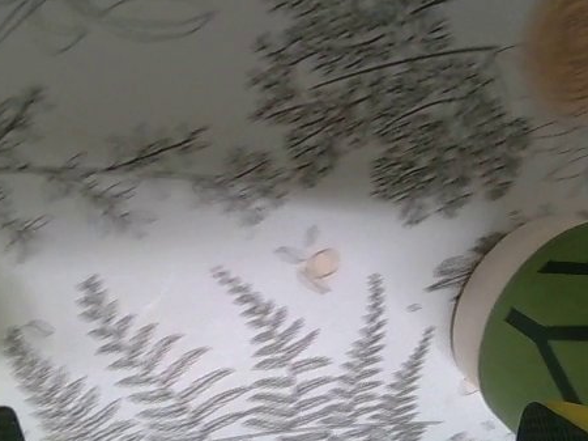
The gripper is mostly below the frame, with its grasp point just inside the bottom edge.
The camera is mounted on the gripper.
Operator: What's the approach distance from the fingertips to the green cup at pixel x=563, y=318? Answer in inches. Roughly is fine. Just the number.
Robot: 1
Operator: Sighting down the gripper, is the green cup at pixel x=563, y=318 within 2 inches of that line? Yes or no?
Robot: no
